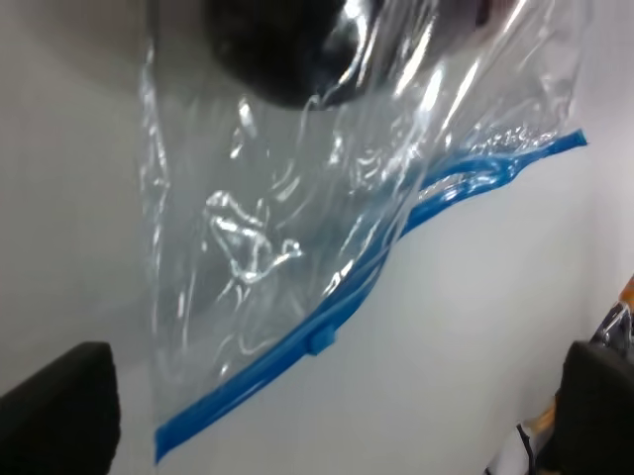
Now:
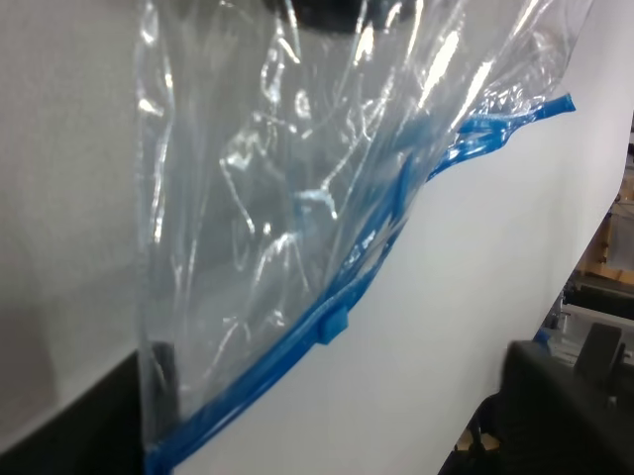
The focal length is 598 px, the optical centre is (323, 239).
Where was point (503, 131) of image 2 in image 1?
[510, 167]
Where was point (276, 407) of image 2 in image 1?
[293, 419]
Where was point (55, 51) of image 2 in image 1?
[97, 135]
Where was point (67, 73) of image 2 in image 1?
[106, 150]
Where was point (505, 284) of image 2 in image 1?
[533, 313]
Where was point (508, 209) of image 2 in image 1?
[529, 240]
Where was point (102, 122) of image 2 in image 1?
[133, 184]
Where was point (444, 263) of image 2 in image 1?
[459, 292]
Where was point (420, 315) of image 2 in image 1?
[436, 341]
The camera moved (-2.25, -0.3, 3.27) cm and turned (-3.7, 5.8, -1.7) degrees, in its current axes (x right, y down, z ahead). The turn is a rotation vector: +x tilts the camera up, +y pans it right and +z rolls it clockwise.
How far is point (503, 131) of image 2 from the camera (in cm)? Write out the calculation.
Same point in image 1: (510, 167)
Lens distortion: small
Corrected for the turn = (510, 167) rotated by (3.7, -5.8, 1.7) degrees = (449, 134)
Parallax in x = 449 − 503 = -54 px
Pixels from centre = 449 − 323 = 126 px
Depth = (focal length × move right − pixels from centre × move ahead) / parallax = (598 × (-2.25) − 126 × 3.27) / (-54) = (-1345.5 − 412.02) / (-54) = -1757.52 / (-54) = 32.5 cm
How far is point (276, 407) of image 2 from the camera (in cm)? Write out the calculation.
Same point in image 1: (293, 419)
Lens distortion: small
Corrected for the turn = (293, 419) rotated by (3.7, -5.8, 1.7) degrees = (228, 377)
Parallax in x = 228 − 276 = -48 px
Pixels from centre = 228 − 323 = -95 px
Depth = (focal length × move right − pixels from centre × move ahead) / parallax = (598 × (-2.25) − (-95) × 3.27) / (-48) = (-1345.5 − (-310.65)) / (-48) = -1034.85 / (-48) = 21.6 cm
